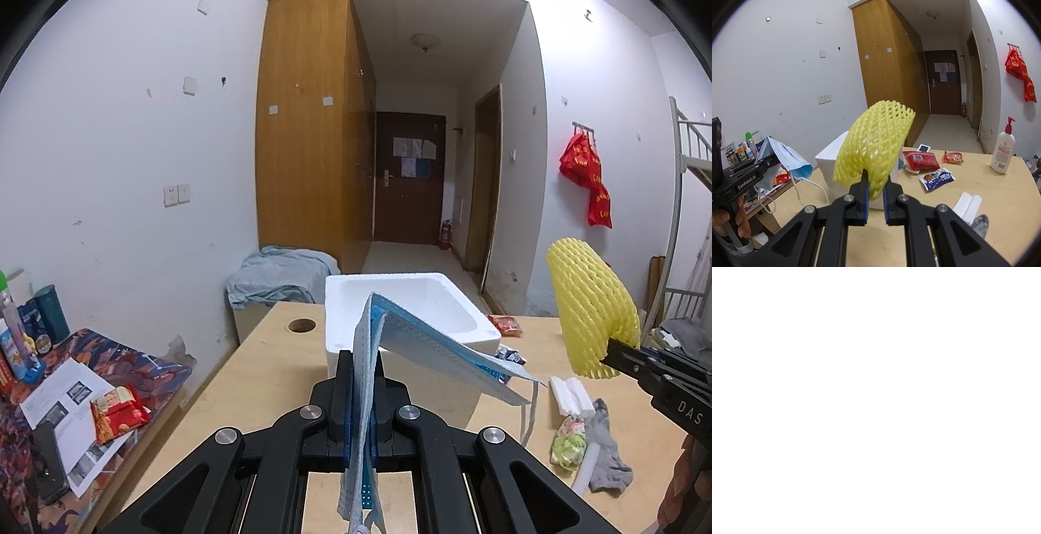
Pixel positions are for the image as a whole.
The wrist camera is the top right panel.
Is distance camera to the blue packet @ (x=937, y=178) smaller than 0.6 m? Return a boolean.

True

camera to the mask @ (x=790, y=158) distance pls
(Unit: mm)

147

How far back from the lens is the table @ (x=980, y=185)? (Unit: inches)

10.9

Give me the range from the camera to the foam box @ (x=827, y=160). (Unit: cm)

27.2

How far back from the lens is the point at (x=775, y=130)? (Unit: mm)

835

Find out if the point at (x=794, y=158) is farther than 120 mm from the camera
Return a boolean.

True

